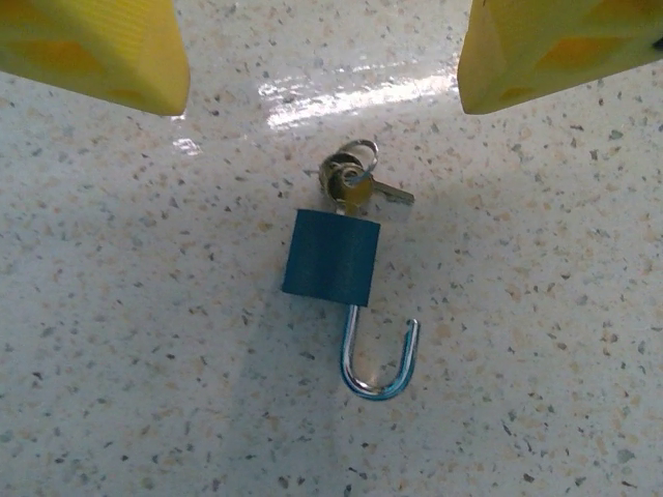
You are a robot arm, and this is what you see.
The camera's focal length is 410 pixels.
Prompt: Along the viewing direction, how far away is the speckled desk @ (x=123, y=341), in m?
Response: Approximately 0.121 m.

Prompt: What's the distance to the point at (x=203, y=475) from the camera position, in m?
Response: Approximately 0.114 m.

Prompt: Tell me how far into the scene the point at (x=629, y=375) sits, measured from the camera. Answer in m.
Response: Approximately 0.115 m.

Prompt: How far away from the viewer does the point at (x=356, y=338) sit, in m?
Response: Approximately 0.119 m.

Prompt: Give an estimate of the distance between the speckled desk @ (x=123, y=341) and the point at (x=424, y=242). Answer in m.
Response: Approximately 0.095 m.

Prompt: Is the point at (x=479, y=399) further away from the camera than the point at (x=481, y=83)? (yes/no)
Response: Yes.

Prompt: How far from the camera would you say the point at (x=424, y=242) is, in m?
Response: Approximately 0.123 m.

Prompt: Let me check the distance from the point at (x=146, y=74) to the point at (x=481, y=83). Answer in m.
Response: Approximately 0.065 m.

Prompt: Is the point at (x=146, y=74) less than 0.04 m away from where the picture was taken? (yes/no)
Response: No.

